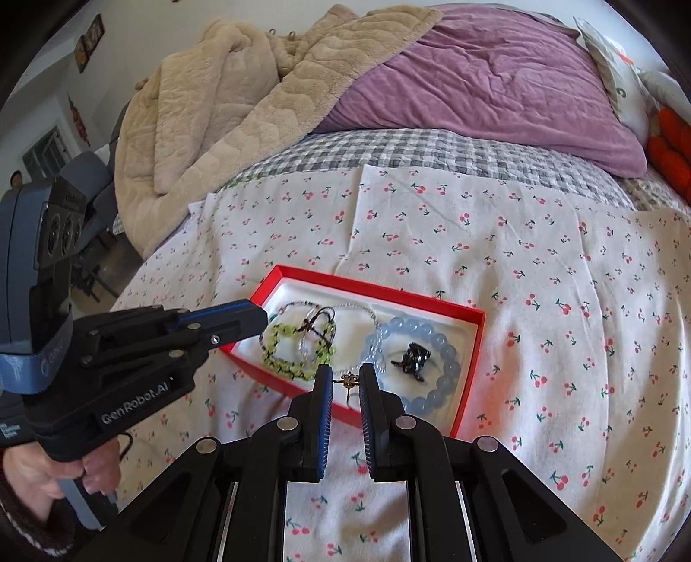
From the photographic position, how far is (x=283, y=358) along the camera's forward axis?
18.6 cm

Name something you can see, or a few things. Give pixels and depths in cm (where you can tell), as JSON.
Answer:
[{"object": "green bead bracelet", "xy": [281, 363]}, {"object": "pale blue bead bracelet", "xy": [449, 372]}, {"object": "black charm", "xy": [413, 357], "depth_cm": 16.0}, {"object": "small gold earring", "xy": [348, 381]}, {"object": "beige blanket", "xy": [225, 100], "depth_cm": 53.5}]

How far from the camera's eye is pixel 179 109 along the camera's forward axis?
451 millimetres

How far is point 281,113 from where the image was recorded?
47.4cm

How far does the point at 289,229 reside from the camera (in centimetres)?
34.0

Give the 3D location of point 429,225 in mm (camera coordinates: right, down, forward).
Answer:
(94, -89, 282)

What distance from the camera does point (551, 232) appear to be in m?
0.229

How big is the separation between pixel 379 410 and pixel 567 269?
0.823ft

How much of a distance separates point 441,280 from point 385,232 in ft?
0.304

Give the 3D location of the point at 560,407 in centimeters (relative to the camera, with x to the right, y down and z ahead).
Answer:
(16.4, 8.0, 14.4)

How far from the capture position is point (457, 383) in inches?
5.94

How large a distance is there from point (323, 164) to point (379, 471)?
0.407 m

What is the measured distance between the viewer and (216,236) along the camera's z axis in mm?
351

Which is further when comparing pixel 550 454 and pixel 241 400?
pixel 241 400

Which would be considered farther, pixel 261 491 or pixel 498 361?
pixel 498 361

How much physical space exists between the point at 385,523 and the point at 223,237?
37.6 cm

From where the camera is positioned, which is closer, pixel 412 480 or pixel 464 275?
pixel 412 480

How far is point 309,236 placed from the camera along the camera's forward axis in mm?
322
